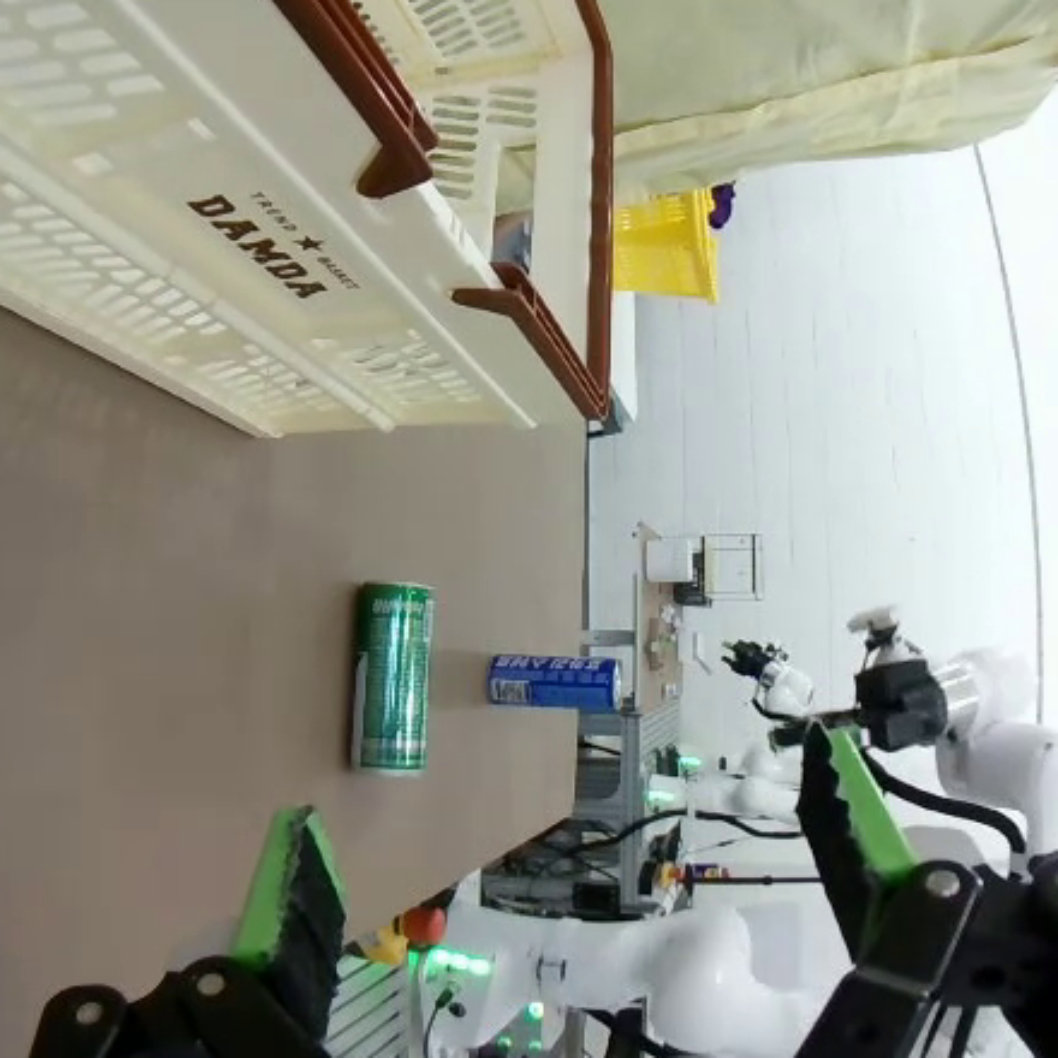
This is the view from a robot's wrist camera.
the green can at x=395, y=619 estimated length (centimeters): 12.8
the green can at x=395, y=619 width, estimated (centimeters): 4.8
Distance (the white basket at x=102, y=135, the blue can at x=522, y=679) (centimeters): 70.6
the green can at x=395, y=619 or the white basket at x=102, y=135 farther away: green can
